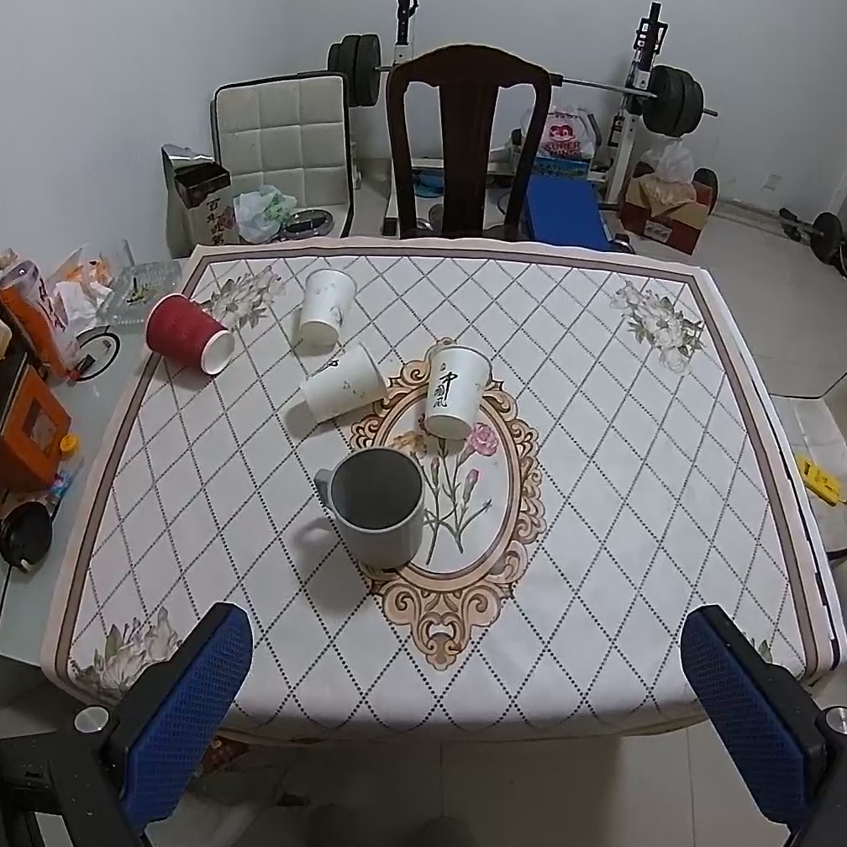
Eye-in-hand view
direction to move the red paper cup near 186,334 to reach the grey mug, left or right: right
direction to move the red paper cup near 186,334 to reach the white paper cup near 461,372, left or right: right
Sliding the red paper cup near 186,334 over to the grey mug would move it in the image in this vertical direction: down.
